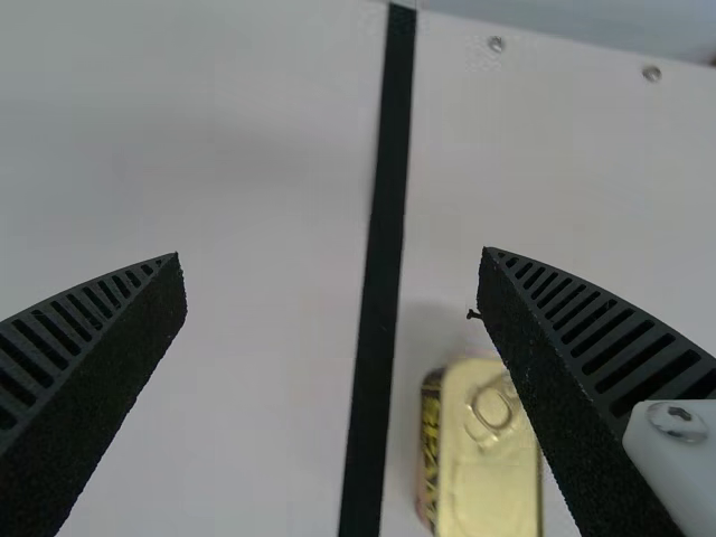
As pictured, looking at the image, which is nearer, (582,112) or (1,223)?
(1,223)

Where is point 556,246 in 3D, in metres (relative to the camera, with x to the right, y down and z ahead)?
(0.142, -0.015, 0.315)

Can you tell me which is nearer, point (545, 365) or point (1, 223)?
point (545, 365)

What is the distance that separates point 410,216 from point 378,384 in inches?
4.51

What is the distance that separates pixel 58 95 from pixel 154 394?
21.0cm

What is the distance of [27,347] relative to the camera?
0.08 metres

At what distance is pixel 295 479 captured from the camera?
0.25 meters

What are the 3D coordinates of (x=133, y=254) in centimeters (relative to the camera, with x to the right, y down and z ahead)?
(-14.0, -0.8, 27.2)

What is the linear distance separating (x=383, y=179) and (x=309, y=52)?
0.12 m

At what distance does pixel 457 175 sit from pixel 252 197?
14.6 cm

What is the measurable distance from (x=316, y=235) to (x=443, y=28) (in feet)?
0.67

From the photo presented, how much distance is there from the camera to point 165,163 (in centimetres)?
28.9

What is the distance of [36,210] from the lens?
27.0cm

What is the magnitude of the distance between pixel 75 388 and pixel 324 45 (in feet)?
1.04

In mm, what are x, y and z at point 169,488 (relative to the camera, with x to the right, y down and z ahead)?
(-106, 123, 243)

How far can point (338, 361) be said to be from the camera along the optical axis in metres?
0.27

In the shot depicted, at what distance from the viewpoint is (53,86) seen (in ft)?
0.96

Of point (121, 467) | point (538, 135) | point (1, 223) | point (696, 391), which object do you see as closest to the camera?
point (696, 391)

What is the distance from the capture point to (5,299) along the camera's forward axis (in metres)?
0.26

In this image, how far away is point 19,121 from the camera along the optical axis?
28.3 centimetres

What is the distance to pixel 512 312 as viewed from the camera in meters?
0.10

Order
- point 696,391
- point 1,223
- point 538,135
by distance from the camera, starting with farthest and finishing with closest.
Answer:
point 538,135
point 1,223
point 696,391

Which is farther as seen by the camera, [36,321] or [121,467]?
[121,467]
